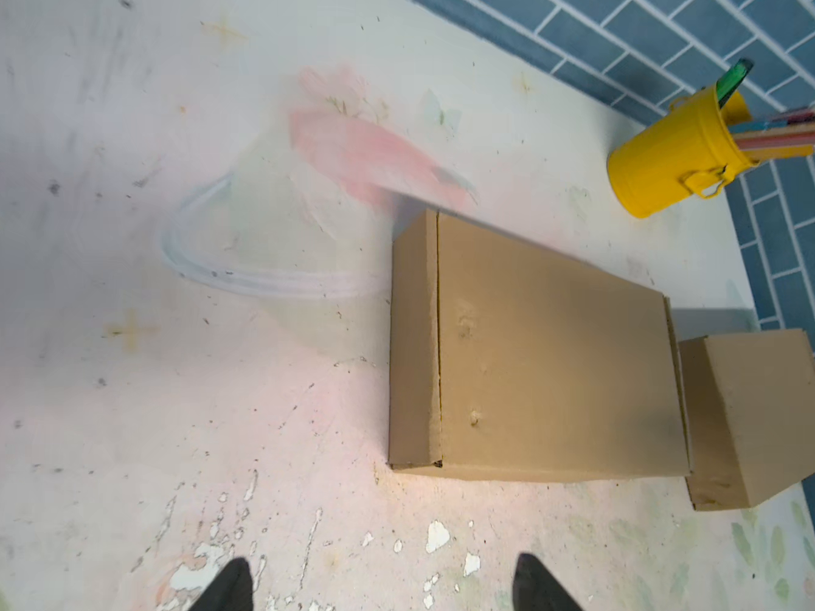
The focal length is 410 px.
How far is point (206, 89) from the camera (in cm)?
28.6
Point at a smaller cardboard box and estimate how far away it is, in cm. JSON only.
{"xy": [759, 413], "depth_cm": 44.6}
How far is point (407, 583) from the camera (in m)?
0.274
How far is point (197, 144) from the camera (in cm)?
27.4
